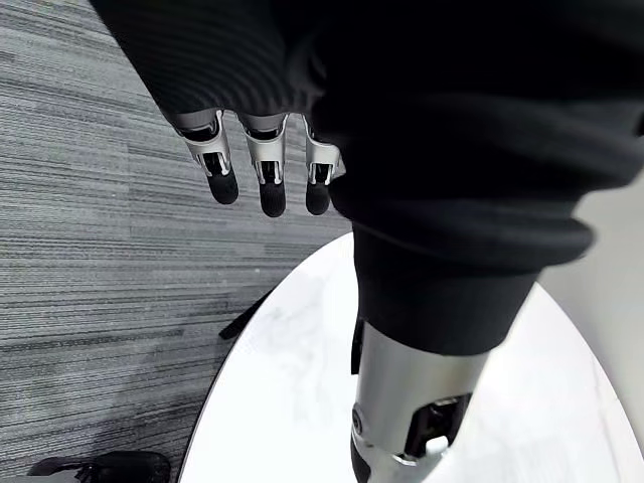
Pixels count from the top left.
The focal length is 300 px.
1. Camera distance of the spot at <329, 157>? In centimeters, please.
15.4
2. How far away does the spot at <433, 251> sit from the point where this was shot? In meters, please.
0.061
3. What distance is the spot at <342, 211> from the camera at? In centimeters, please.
7.6
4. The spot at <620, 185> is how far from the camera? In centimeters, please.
6.1
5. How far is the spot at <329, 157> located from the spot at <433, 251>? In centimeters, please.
10.6
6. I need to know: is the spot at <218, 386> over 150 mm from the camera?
Yes.
